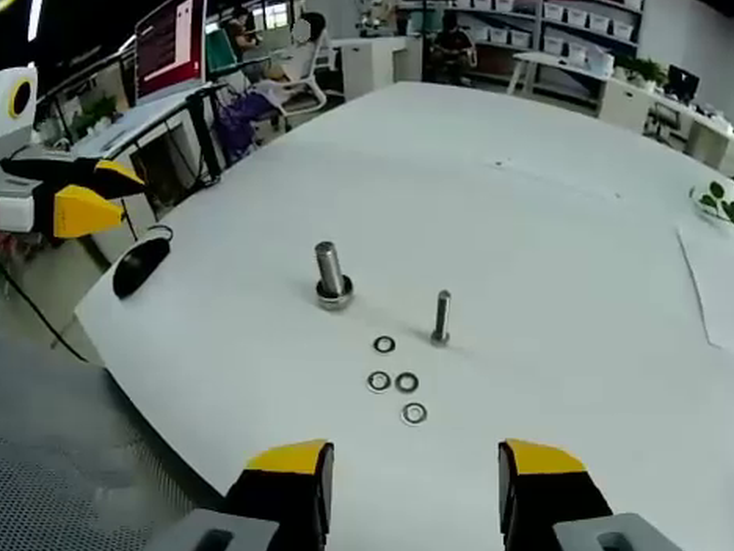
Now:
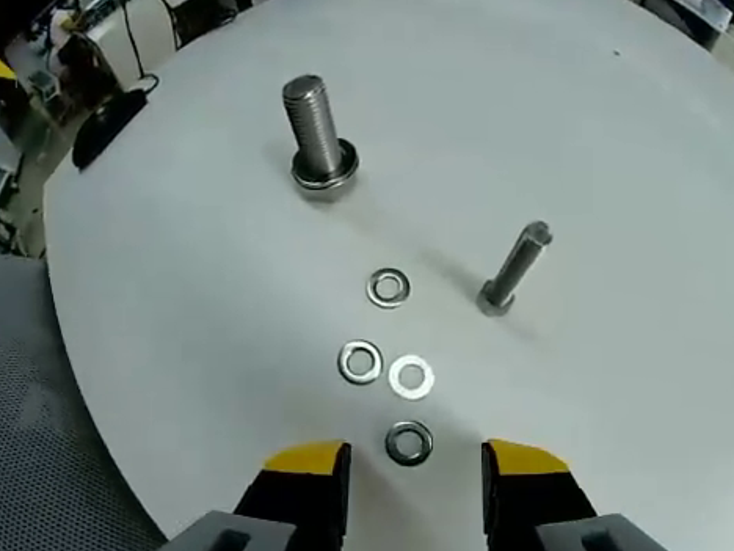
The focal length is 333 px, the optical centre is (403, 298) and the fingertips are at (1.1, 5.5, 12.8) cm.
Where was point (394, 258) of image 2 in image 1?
[384, 330]
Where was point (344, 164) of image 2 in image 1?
[345, 287]
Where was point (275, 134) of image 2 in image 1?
[292, 274]
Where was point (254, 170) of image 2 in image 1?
[286, 297]
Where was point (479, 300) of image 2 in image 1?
[431, 341]
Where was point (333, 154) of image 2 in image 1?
[340, 283]
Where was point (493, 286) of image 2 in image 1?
[436, 330]
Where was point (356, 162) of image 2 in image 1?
[351, 286]
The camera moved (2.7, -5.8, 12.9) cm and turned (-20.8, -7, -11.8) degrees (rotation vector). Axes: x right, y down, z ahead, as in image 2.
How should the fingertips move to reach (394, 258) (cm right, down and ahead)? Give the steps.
Match in image 1: (384, 330)
Lens distortion: small
Corrected for the turn = (384, 330) rotated by (20.8, 7, 11.8) degrees = (431, 207)
Disparity in y = 207 - 258 = -51 px
Pixels from centre = 207 - 298 = -91 px
Depth = (focal length * move down - pixels from centre * move ahead) / disparity = (333 * (-5.8) - (-91) * 12.9) / (-51) = (-1931.4 - (-1173.9)) / (-51) = -757.5 / (-51) = 14.9 cm
Right of the camera = (x - centre x) * depth / focal length = (394 - 403) * 14.9 / 333 = -0.4 cm
Down from the camera = (y - centre y) * depth / focal length = (258 - 298) * 14.9 / 333 = -1.8 cm
Offset = (right, down, depth) - fingertips = (-0.4, -1.8, 14.9) - (1.1, 5.5, 12.8) = (-1.5, -7.3, 2.1) cm
Between the fingers? no
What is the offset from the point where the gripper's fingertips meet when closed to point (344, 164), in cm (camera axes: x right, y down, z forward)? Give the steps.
Match in image 1: (345, 287)
Lens distortion: small
Corrected for the turn = (345, 287) rotated by (20.8, 7, 11.8) degrees = (400, 152)
Disparity in x = 400 - 344 = 56 px
Pixels from centre = 400 - 403 = -3 px
Depth = (focal length * move right - pixels from centre * move ahead) / disparity = (333 * 2.7 - (-3) * 12.9) / 56 = (899.1 - (-38.7)) / 56 = 937.8 / 56 = 16.7 cm
Right of the camera ~ -3.2 cm
Down from the camera ~ -7.3 cm
Offset = (right, down, depth) - fingertips = (-3.2, -7.3, 16.7) - (1.1, 5.5, 12.8) = (-4.3, -12.8, 3.9) cm
Between the fingers? no
